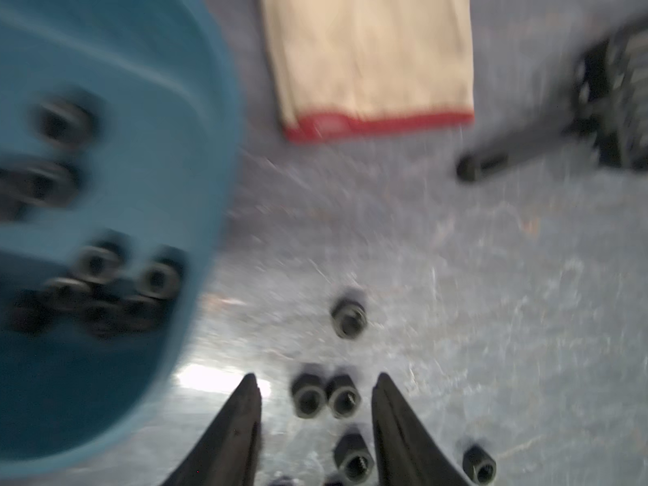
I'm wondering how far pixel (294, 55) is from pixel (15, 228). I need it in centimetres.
16 cm

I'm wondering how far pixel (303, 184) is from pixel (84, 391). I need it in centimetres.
14 cm

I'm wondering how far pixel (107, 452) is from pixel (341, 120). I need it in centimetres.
22 cm

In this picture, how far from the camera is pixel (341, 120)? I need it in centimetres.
15 cm

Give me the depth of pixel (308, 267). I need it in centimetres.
17 cm

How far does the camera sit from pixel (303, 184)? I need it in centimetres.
16 cm

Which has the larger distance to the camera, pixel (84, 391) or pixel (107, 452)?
pixel (107, 452)

